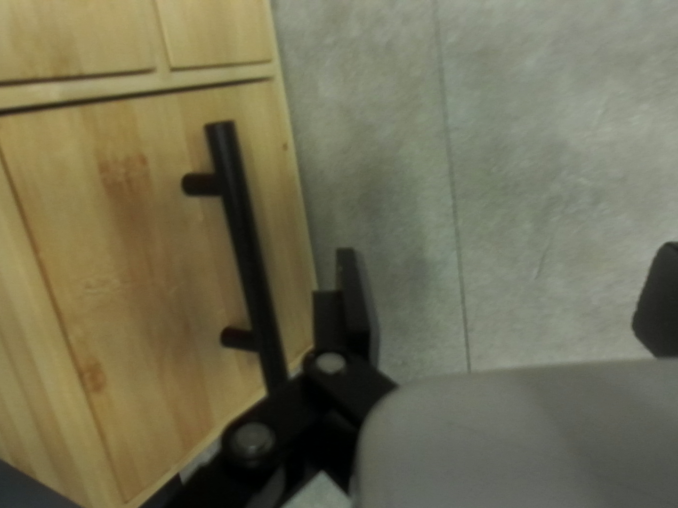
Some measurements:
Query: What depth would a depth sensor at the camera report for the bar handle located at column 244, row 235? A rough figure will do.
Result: 202 mm
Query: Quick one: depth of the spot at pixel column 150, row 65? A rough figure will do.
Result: 195 mm
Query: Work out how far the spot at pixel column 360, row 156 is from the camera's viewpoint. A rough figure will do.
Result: 266 mm
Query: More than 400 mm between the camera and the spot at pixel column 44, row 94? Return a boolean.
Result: false
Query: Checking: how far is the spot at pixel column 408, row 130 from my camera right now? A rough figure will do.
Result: 249 mm
